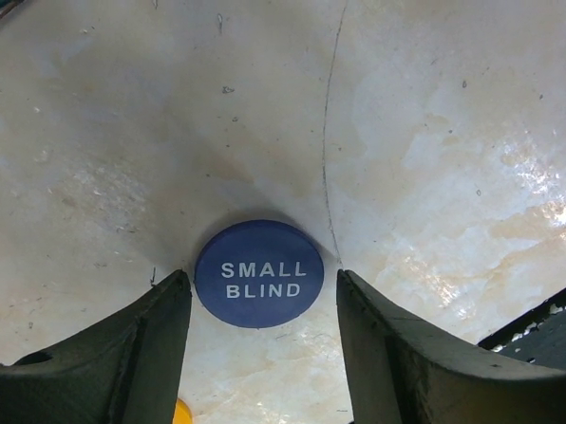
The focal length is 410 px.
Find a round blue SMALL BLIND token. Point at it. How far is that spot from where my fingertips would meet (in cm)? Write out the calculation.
Where the fingertips would meet: pixel (263, 281), depth ≈ 14.9 cm
Round blue SMALL BLIND token: pixel (260, 265), depth ≈ 14.3 cm
Forward = object depth - fingertip depth = 14.3 - 14.9 = -0.6 cm
Right of the fingertips ≈ -0.1 cm
Down from the fingertips ≈ -0.6 cm
Straight-line distance = √(forward² + right² + down²) = √((-0.6)² + (-0.1)² + (-0.6)²) = 0.9 cm
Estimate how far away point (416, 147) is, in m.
0.133
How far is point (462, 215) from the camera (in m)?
0.148
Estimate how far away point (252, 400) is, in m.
0.192
